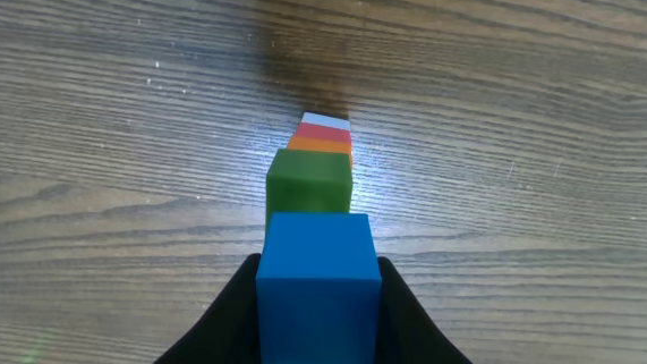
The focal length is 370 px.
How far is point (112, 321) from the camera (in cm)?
26.5
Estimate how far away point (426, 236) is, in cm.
23.0
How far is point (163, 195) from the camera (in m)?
0.230
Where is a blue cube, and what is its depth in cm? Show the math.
Position in the image: (318, 273)
Endpoints: (256, 288), (380, 288)
Size in pixels = 380 - 256 = 124 px
Actual size ≈ 2.6 cm
Depth = focal length * actual size / size in pixels = 370 * 2.6 / 124 = 7.8 cm
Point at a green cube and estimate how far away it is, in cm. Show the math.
Position in the image: (313, 187)
Endpoints: (266, 187), (351, 187)
Size in pixels = 351 - 266 = 85 px
Actual size ≈ 2.7 cm
Depth = focal length * actual size / size in pixels = 370 * 2.7 / 85 = 11.8 cm
